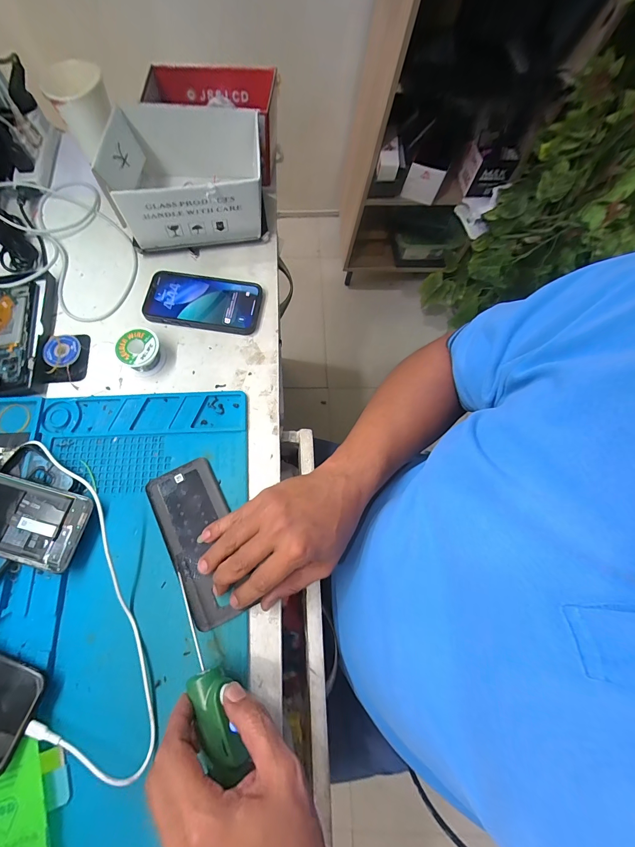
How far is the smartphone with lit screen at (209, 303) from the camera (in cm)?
43.5
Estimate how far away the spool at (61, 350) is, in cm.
41.4
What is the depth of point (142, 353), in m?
0.391
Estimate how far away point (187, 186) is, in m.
0.384
